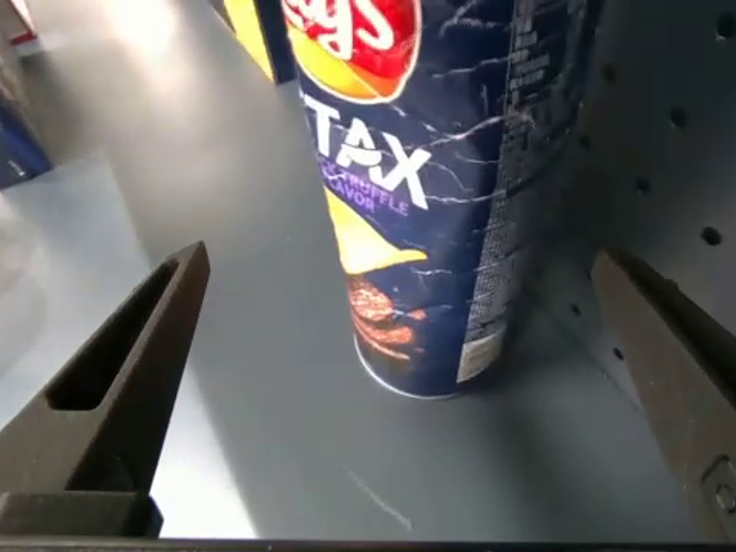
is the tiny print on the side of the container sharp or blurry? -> blurry
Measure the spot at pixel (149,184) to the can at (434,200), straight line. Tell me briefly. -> About 250 millimeters.
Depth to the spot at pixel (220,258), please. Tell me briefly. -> 280 millimeters or so.
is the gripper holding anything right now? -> no, its jaws are open and not gripping anything.
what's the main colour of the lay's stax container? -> it's mostly dark navy blue.
